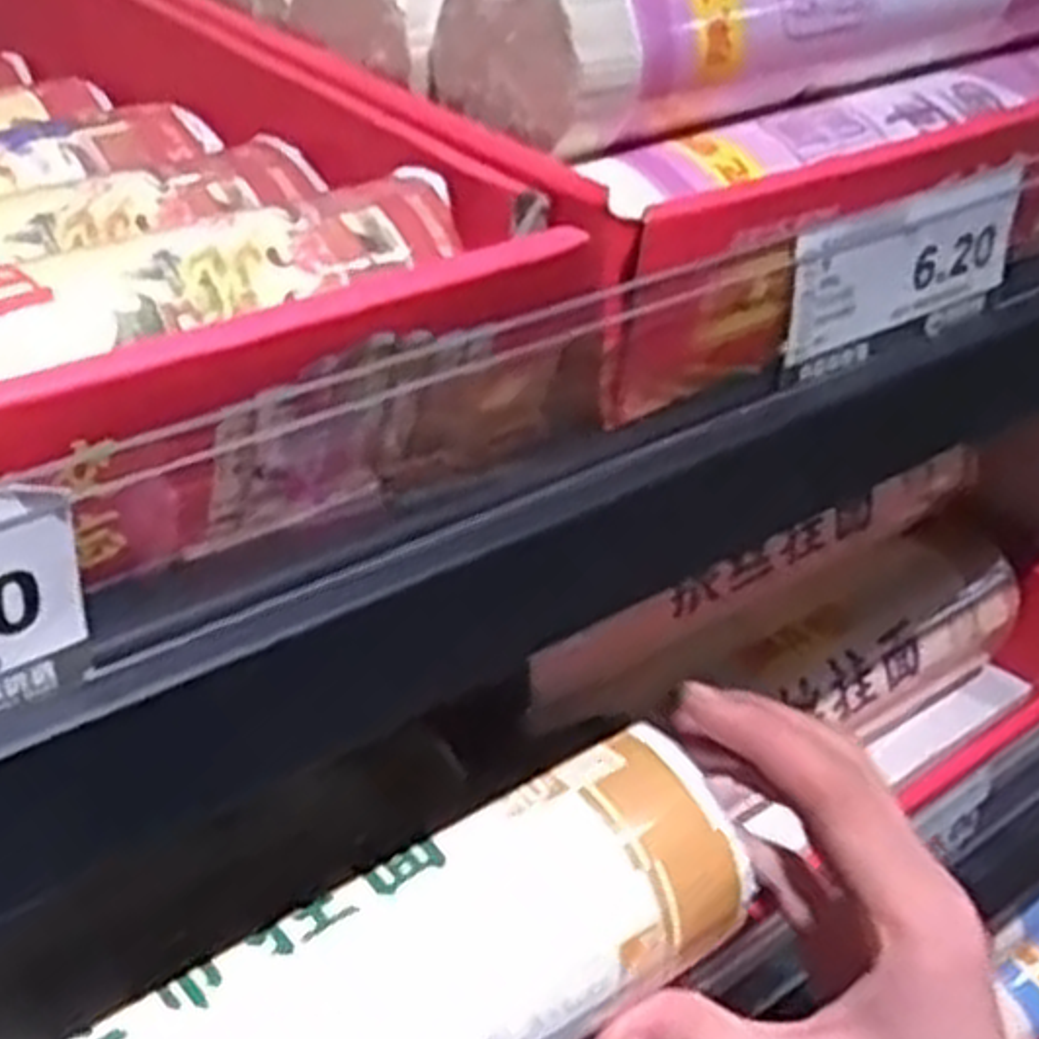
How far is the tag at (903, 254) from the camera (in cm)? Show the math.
Edges: (785, 366), (1020, 169)
True size: about 7.6 cm
Apparent size = sqrt((1020 - 785)^2 + (366 - 169)^2) = 307 px
Focal length: about 1390 px
Distance from the camera = focal length * true size / apparent size = 1390 * 7.6 / 307 = 34.4 cm
